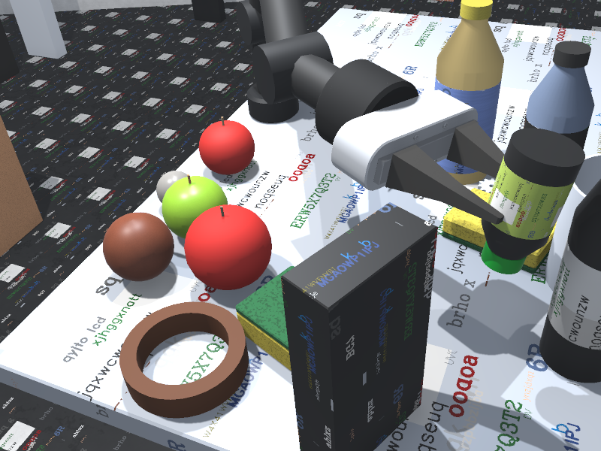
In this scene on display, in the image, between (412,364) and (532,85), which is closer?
(412,364)

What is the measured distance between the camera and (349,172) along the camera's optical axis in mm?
455

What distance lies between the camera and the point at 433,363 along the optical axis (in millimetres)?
513

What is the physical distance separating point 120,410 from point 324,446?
0.178 metres

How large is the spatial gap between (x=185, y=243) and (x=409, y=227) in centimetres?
26.1

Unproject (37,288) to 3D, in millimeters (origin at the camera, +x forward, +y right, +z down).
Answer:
(1772, -745, 178)

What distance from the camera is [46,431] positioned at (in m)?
1.399

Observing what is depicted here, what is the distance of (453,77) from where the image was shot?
0.631 metres

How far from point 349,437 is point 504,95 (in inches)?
23.86

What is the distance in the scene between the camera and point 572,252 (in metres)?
0.439

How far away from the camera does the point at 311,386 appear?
38.7 centimetres

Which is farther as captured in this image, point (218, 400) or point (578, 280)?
point (218, 400)

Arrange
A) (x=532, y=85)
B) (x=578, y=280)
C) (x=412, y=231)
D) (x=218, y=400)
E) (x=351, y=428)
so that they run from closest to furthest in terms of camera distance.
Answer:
1. (x=412, y=231)
2. (x=351, y=428)
3. (x=578, y=280)
4. (x=218, y=400)
5. (x=532, y=85)

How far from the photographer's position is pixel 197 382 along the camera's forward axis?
1.586 ft

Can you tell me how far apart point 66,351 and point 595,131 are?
655mm

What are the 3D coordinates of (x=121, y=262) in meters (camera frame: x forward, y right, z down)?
(0.573, -0.165, 0.034)

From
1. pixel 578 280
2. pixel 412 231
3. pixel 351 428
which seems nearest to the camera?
pixel 412 231

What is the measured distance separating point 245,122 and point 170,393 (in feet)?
1.509

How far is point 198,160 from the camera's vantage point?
2.559 feet

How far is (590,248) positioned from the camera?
1.376 feet

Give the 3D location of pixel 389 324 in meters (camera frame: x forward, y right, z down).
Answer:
(0.383, 0.055, 0.061)

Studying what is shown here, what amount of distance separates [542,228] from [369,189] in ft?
0.394

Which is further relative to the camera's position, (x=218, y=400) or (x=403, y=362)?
(x=218, y=400)
